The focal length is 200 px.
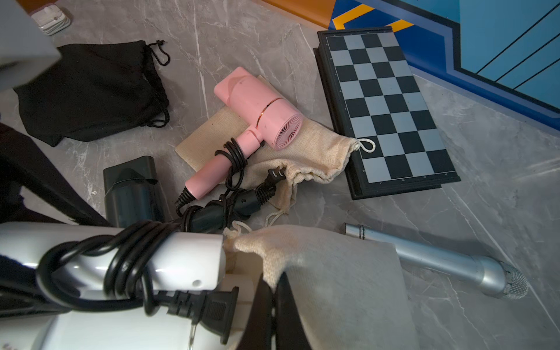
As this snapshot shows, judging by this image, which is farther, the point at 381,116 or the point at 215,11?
the point at 215,11

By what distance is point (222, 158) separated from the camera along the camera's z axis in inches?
11.42

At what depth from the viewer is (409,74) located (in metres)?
0.37

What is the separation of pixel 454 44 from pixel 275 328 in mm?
552

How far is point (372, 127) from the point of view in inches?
12.86

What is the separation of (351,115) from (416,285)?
26.1cm

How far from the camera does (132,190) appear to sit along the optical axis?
0.26 meters

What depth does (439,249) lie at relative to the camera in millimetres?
276

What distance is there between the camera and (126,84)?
1.062 feet

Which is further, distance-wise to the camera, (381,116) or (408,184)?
(381,116)

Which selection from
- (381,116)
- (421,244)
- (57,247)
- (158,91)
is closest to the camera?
(57,247)

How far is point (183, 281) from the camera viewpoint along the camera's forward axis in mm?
114

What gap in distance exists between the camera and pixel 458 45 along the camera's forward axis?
0.38m

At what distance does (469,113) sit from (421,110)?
14.1cm

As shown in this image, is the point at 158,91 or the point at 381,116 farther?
the point at 158,91

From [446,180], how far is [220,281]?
0.35 metres

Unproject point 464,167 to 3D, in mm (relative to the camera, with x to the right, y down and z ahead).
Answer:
(342, -5, 351)

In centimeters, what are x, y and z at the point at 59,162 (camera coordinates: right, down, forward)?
(-36.1, -1.3, 32.9)

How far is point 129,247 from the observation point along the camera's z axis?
0.10 meters

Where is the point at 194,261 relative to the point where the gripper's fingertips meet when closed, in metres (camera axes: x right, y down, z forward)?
(-0.047, -0.001, 0.020)

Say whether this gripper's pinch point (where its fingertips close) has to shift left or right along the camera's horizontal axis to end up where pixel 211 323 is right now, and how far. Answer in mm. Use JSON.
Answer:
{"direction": "left", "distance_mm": 38}

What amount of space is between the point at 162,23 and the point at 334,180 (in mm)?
493

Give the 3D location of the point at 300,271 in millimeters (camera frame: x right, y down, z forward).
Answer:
(14, 49, 102)

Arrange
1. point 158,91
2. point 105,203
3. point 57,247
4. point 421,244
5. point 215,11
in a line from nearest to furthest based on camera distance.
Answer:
point 57,247, point 105,203, point 421,244, point 158,91, point 215,11

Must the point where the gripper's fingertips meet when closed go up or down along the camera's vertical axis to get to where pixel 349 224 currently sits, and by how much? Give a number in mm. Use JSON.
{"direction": "down", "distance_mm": 23}

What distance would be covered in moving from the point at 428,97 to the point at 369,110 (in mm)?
167

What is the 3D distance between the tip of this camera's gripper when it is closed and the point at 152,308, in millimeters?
68
